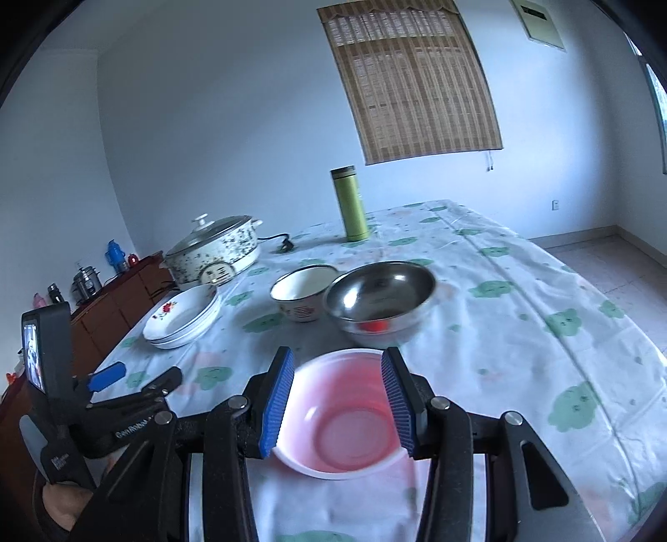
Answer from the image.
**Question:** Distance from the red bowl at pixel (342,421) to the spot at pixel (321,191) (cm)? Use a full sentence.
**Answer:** The red bowl at pixel (342,421) lies at a distance from the spot at pixel (321,191) of about 186.7 centimeters.

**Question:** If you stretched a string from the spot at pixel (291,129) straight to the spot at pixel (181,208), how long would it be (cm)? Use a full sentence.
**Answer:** A string stretched from the spot at pixel (291,129) to the spot at pixel (181,208) would measure 123.8 centimeters.

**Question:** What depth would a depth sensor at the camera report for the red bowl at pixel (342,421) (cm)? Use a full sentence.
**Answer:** The camera is separated from the red bowl at pixel (342,421) by 20.5 centimeters.

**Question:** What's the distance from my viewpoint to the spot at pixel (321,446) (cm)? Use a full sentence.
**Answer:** The distance between the lens and the spot at pixel (321,446) is 18.7 centimeters.

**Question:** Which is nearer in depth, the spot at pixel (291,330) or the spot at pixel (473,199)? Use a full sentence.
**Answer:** Of the spot at pixel (291,330) and the spot at pixel (473,199), the lower depth value goes to the spot at pixel (291,330).

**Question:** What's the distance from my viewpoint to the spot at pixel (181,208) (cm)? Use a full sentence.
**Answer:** The camera sees the spot at pixel (181,208) at a depth of 198.0 centimeters.

